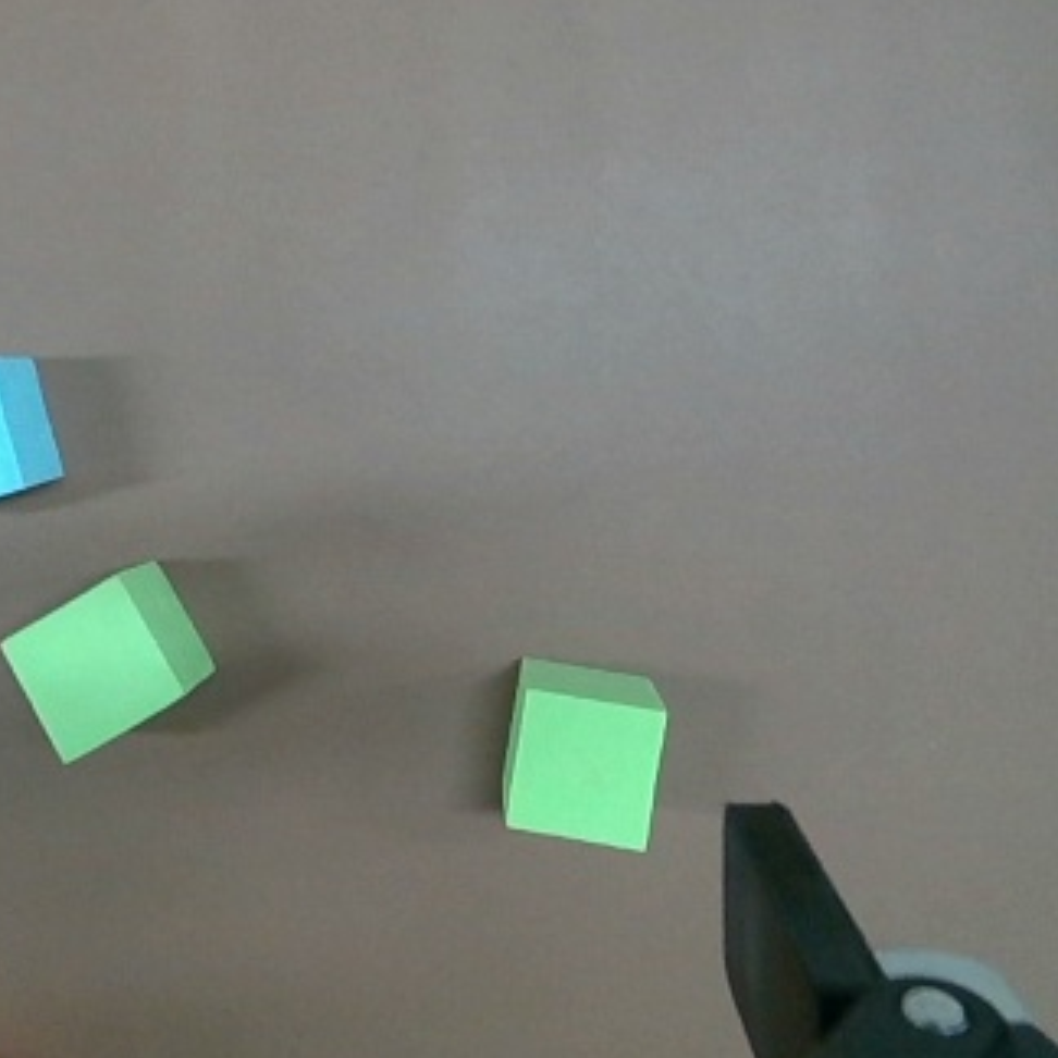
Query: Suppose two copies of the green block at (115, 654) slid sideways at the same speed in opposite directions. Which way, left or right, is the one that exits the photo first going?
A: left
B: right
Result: A: left
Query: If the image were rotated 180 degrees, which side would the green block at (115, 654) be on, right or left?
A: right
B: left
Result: A: right
